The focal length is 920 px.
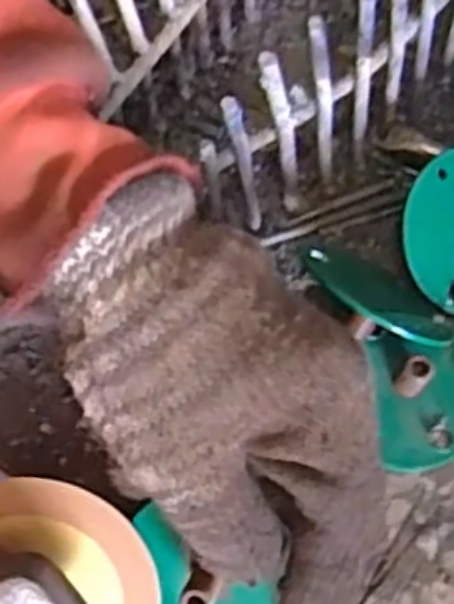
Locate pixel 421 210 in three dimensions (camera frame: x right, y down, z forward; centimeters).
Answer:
(7.8, -3.7, 36.8)

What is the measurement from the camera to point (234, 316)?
0.288 m

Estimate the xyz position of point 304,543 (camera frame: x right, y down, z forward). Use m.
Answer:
(0.026, 0.082, 0.308)

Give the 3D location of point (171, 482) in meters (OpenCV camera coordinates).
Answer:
(-0.017, 0.057, 0.289)

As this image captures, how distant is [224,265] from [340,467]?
7.4 cm

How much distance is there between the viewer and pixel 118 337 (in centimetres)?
28.5

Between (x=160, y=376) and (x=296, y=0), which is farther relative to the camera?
(x=296, y=0)

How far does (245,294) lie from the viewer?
29.1cm

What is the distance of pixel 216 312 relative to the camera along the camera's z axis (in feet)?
0.941

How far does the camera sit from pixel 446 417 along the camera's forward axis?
1.198 ft

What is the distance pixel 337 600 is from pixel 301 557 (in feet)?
0.069

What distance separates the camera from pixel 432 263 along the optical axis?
37.3cm

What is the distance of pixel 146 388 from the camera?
0.934ft

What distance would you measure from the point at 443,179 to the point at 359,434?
12.9 centimetres

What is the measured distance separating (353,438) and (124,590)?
10.9 cm

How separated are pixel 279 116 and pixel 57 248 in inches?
4.42

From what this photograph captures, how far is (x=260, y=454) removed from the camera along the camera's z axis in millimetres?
299

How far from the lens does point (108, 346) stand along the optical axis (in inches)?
11.28

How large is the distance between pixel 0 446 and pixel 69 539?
54mm
